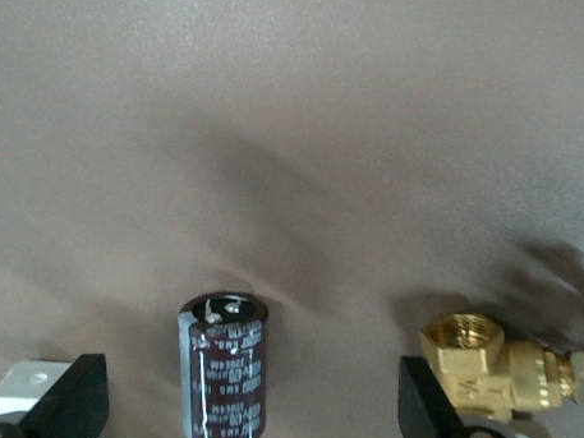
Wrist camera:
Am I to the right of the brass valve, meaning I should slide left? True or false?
False
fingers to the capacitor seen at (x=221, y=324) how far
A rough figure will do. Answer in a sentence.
From the fingertips, the distance to the capacitor comes to 2 cm.
